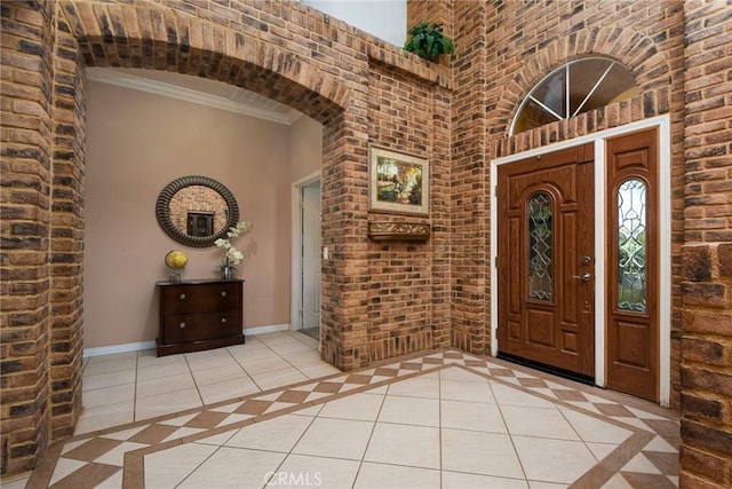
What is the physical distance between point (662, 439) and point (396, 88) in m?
3.51

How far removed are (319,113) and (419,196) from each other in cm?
134

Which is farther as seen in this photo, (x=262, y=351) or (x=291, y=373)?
(x=262, y=351)

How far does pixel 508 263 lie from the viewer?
333 cm

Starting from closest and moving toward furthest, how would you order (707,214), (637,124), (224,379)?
(707,214), (637,124), (224,379)

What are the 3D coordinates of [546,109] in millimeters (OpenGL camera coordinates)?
(1741, 1304, -3135)

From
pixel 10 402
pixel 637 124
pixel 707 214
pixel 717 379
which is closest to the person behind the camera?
pixel 717 379

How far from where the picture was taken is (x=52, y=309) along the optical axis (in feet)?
6.46

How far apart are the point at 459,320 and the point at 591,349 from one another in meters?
1.28

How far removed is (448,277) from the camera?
378 centimetres

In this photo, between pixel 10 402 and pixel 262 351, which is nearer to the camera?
pixel 10 402

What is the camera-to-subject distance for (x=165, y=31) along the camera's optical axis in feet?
7.34

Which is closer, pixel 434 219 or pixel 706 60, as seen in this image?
pixel 706 60

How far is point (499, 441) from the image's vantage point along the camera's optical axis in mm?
1952

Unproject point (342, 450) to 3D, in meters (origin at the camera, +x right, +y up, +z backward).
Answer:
(-0.13, -1.18, -1.86)

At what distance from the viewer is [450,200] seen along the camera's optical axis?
380cm

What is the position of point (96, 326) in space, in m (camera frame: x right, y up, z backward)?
(-3.09, -0.95, -3.72)

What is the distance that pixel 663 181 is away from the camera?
233 centimetres

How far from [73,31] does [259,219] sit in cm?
290

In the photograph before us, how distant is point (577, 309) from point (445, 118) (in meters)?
2.42

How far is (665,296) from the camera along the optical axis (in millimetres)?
2336

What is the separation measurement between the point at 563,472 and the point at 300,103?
3.31 metres

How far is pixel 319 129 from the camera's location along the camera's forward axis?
4.34 m
